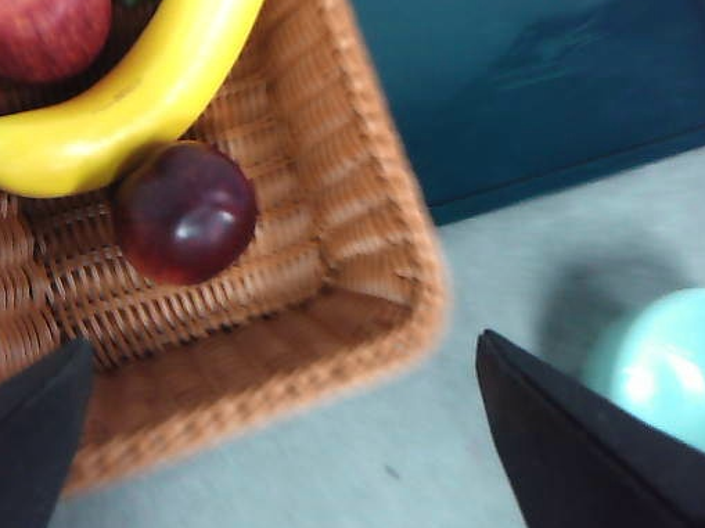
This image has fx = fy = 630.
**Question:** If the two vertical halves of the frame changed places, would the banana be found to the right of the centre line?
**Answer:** yes

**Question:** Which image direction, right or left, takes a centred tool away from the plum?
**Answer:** right

